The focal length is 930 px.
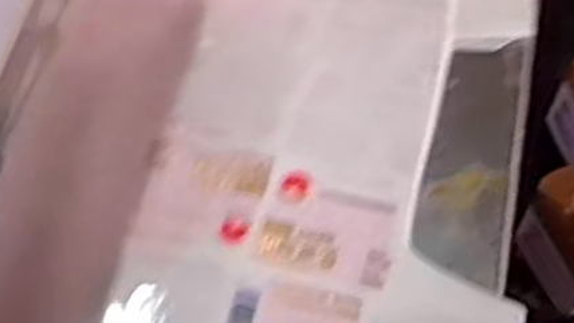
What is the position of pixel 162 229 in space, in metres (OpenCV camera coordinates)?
(-0.068, 0.037, 0.514)

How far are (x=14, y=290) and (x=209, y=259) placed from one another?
0.343 ft

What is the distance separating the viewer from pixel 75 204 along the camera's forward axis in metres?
0.520

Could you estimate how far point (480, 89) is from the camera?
0.531 metres

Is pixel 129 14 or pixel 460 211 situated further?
pixel 129 14

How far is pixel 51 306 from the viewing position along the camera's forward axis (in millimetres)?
497

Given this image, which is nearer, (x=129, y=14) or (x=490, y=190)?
(x=490, y=190)

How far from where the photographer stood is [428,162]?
514mm

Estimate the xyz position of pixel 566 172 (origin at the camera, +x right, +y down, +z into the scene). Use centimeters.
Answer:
(26.6, 1.0, 88.2)

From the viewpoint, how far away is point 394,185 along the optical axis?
0.510m

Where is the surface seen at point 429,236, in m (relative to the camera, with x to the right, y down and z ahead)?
(0.076, 0.040, 0.494)

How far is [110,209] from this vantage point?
520mm

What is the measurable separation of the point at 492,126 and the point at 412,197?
6.4 cm

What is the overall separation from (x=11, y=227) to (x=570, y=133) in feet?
2.291

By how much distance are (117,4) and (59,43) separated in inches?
1.69

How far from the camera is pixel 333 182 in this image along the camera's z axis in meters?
0.517

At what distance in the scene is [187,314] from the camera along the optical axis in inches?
19.25

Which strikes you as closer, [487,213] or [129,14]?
[487,213]

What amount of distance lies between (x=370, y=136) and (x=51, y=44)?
19.8 cm

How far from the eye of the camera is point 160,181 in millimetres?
526

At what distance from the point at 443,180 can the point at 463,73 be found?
0.223 ft
